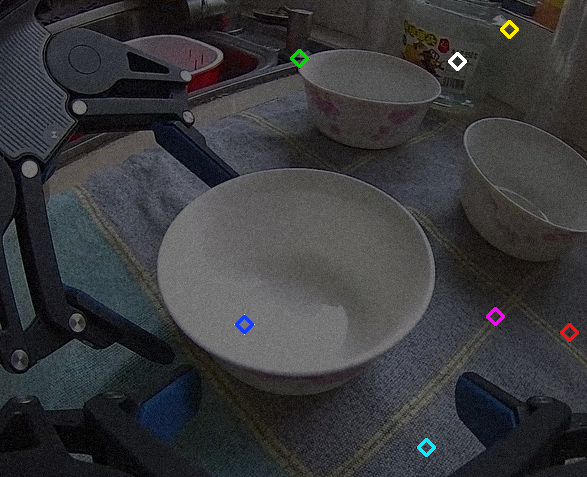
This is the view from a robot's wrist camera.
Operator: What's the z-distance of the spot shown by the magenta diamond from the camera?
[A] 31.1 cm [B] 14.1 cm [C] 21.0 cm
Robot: C
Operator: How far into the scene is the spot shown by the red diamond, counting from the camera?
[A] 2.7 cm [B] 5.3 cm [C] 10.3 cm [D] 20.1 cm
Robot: D
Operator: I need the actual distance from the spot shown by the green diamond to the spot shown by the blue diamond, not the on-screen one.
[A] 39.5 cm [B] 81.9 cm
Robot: A
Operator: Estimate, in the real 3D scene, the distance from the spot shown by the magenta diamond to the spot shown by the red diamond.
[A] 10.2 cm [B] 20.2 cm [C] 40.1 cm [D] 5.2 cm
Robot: D
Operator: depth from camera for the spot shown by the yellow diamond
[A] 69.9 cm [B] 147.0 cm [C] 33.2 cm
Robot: C
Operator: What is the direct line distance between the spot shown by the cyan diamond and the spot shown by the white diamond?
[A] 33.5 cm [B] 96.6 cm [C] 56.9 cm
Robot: A
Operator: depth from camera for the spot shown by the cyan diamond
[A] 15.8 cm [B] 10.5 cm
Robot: A
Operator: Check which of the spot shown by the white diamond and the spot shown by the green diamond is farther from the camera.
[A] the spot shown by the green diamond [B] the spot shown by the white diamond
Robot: A
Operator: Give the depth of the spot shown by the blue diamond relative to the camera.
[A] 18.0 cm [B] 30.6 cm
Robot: A
